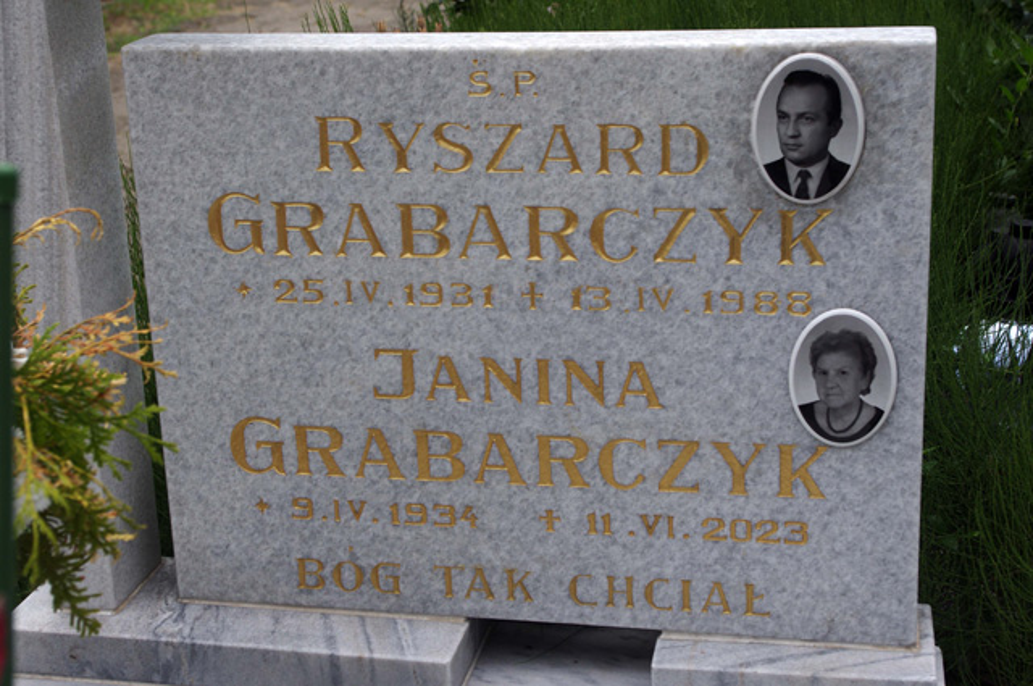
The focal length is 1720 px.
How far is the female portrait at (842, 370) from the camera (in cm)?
174.1
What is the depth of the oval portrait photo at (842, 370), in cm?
174.1
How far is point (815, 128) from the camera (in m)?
1.673
